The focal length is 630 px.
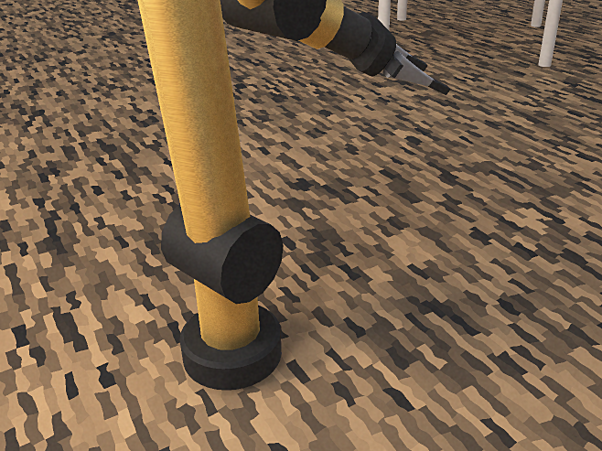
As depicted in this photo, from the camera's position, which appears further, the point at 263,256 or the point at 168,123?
the point at 263,256

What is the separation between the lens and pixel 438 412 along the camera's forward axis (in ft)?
1.879

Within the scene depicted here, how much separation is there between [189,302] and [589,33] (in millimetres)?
1453

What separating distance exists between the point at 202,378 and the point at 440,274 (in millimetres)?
313

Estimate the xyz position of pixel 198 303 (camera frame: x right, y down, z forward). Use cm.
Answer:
(-9.6, 7.2, 58.8)

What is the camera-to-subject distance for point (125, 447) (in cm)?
54.8

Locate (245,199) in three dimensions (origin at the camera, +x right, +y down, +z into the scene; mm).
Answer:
(-47, -22, 537)

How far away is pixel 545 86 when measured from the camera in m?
1.316

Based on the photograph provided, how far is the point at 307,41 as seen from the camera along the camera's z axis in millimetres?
635

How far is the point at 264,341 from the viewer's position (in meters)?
0.606

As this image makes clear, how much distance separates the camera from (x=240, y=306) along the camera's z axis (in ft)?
1.889

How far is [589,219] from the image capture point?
85.3 centimetres

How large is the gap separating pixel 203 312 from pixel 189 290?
0.516 feet

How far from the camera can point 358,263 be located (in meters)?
0.774

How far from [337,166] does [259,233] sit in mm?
489

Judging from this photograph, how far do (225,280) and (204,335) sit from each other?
99 millimetres

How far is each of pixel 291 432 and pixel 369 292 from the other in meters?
0.216

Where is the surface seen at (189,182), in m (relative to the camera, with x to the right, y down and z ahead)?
(-0.089, -0.034, 0.503)

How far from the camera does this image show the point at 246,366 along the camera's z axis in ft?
1.923
